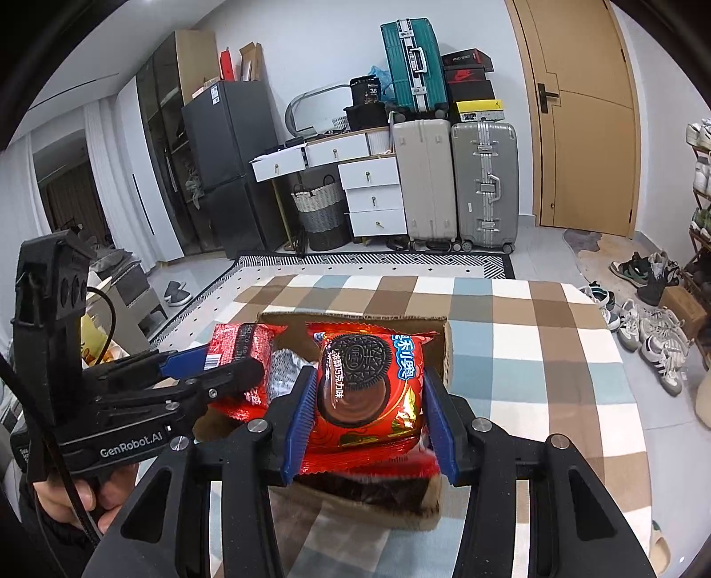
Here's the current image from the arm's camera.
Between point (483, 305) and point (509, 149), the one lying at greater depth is point (509, 149).
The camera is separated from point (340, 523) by 0.20 metres.
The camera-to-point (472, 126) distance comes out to 1.21 metres.
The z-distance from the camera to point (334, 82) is 1.62 metres.
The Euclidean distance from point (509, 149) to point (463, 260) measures 0.75 metres.
